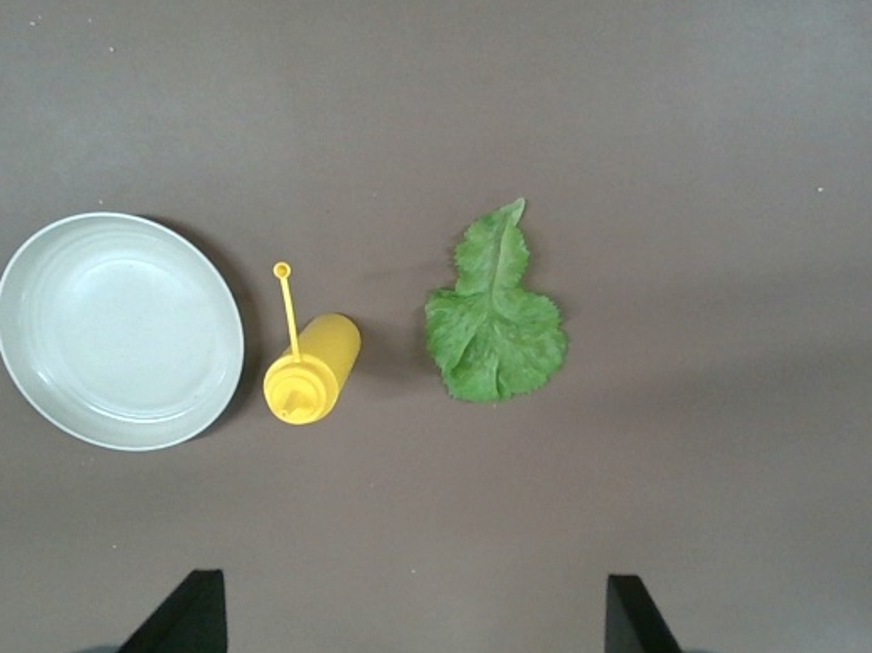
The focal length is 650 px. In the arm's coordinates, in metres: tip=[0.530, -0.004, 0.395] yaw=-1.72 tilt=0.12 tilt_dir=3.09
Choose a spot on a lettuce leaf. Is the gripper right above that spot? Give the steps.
Lettuce leaf: pixel (494, 308)
Where the gripper would land: (440, 321)
Offset right in the picture ≈ 0.044 m
Offset up in the picture ≈ 0.011 m
Picture right, in the arm's axes = (cos(yaw), sin(yaw)) = (cos(-1.72), sin(-1.72)) = (-0.149, -0.989)
Picture up, in the arm's axes = (-sin(yaw), cos(yaw)) = (0.989, -0.149)
Move = offset right × picture right + offset up × picture up = 0.044 × (-0.149, -0.989) + 0.011 × (0.989, -0.149) = (0.004, -0.045) m
Goal = tip + move = (0.530, -0.004) + (0.004, -0.045) = (0.534, -0.049) m
Distance to move = √(0.004² + (-0.045)²) = 0.045 m
Lined up (within 0.02 m)? 0.045 ≥ 0.02, so no
